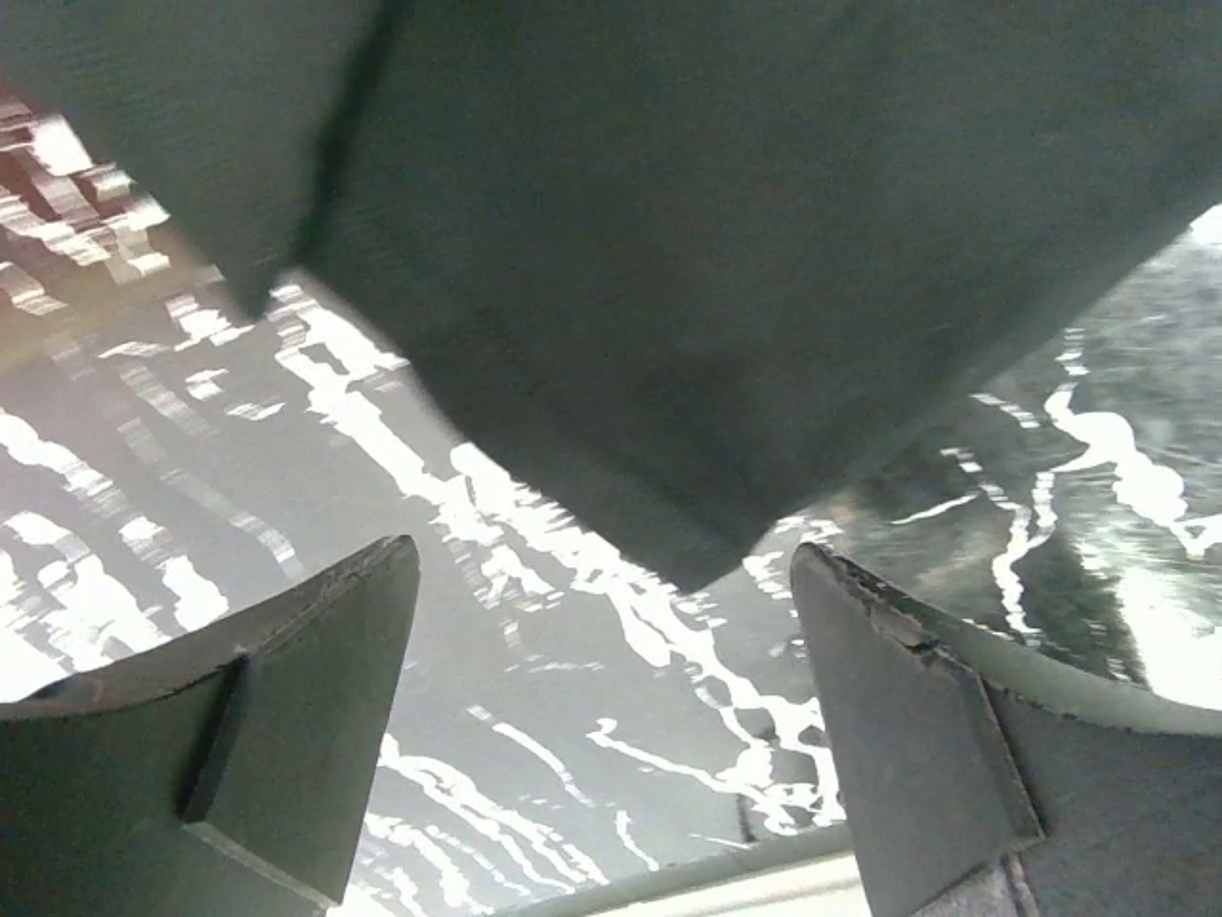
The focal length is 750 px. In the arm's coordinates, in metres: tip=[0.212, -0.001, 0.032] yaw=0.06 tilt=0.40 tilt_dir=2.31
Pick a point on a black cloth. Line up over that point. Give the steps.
Black cloth: at (690, 249)
Spot straight below the gripper: (634, 494)
Gap right in the picture ~ 0.009 m
Gap up in the picture ~ 0.057 m
Picture right, in the arm's axes = (cos(yaw), sin(yaw)) = (cos(0.06), sin(0.06)) = (0.998, 0.060)
Picture up, in the arm's axes = (-sin(yaw), cos(yaw)) = (-0.060, 0.998)
Move = gap right * picture right + gap up * picture up = 0.009 * (0.998, 0.060) + 0.057 * (-0.060, 0.998) = (0.006, 0.057) m
New position = tip + move = (0.212, -0.001) + (0.006, 0.057) = (0.218, 0.056) m
Length of the move = sqrt(0.006**2 + 0.057**2) = 0.057 m
Lined up to begin with (within 0.02 m)? 0.057 >= 0.02, so no
